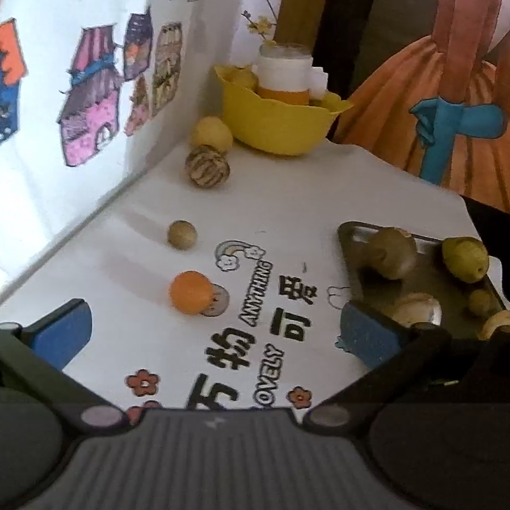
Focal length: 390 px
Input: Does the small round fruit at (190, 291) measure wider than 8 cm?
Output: nope
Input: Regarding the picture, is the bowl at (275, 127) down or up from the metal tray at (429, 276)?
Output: up
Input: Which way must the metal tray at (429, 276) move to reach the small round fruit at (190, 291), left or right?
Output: left
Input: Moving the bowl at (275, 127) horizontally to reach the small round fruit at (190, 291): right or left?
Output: left
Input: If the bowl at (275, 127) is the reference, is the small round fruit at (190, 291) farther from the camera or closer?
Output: closer
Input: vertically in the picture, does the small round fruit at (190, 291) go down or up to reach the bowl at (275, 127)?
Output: up
